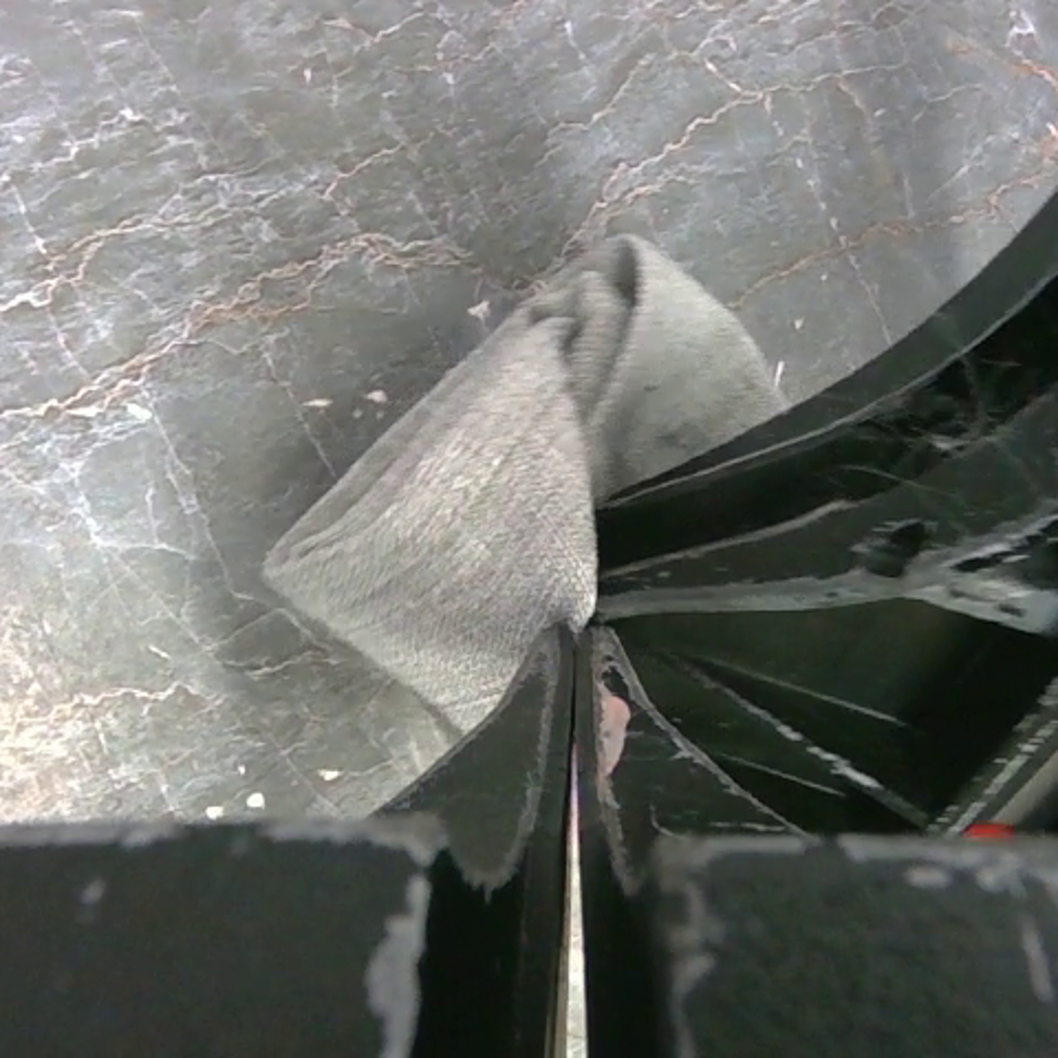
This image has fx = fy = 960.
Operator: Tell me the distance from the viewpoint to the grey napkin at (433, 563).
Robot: 15.2 centimeters or so.
